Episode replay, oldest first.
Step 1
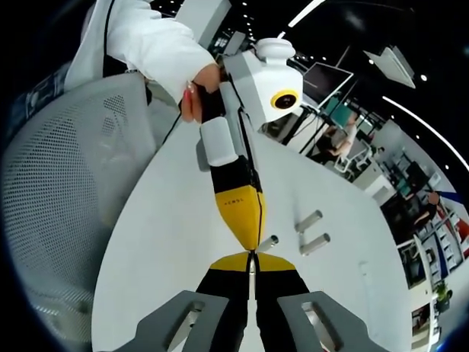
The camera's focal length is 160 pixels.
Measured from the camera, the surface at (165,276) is 16.3 cm away.
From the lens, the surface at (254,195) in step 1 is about 10.9 cm away.
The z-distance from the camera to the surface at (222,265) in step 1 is 8.6 cm.
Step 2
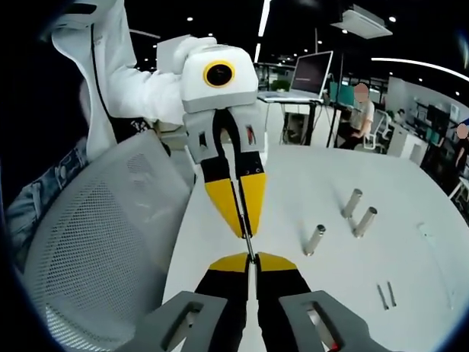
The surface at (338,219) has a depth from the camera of 26.8 cm.
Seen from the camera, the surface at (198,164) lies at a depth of 13.7 cm.
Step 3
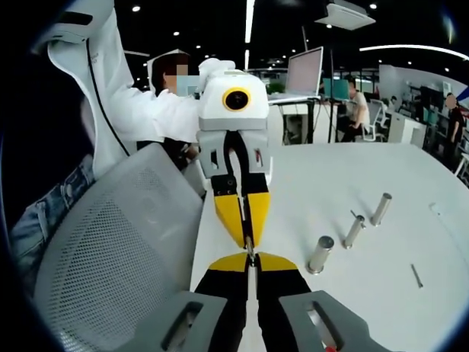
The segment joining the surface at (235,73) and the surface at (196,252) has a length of 25.5 cm.
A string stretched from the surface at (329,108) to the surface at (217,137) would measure 208.5 cm.
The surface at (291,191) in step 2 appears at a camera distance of 34.8 cm.
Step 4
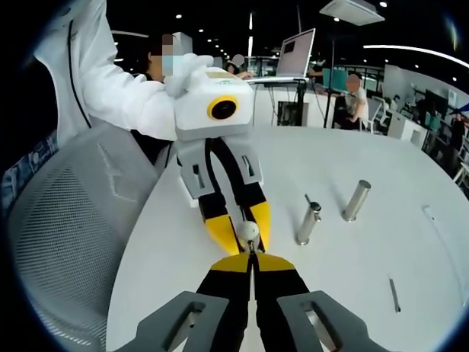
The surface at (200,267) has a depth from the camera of 16.1 cm.
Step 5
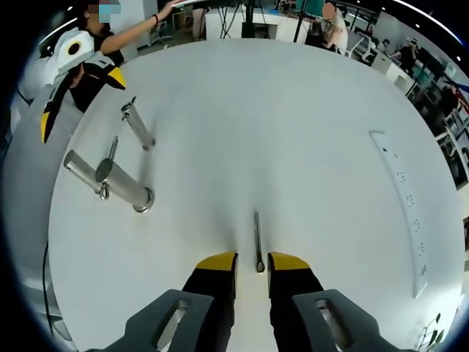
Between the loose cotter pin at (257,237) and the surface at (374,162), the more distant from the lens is the surface at (374,162).
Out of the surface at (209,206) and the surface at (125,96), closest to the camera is the surface at (209,206).
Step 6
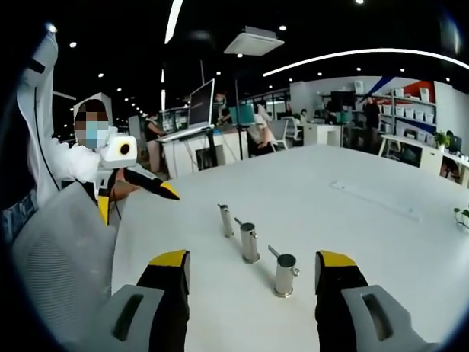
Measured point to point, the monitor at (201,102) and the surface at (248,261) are 83.3 cm apart.
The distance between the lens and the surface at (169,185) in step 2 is 31.6 cm.
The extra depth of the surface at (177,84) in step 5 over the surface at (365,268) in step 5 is 13.4 cm.
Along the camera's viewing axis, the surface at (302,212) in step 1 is 36.1 cm out.
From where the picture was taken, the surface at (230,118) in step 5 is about 19.2 cm away.
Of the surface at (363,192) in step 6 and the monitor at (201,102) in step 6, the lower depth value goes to the surface at (363,192) in step 6.
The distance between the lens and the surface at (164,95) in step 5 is 22.4 cm.
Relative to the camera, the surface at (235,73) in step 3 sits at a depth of 14.5 cm.
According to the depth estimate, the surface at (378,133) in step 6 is 271.0 cm from the camera.
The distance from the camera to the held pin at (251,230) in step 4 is 12.5 cm.
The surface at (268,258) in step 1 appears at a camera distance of 9.6 cm.
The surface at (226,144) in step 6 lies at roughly 220.7 cm from the camera.
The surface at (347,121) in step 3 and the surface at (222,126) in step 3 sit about 221.6 cm from each other.
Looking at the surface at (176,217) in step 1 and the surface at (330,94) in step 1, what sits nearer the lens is the surface at (176,217) in step 1.
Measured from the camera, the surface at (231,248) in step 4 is 13.1 cm away.
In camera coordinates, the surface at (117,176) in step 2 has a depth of 22.0 cm.
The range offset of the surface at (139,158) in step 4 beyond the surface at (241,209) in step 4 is 13.5 cm.
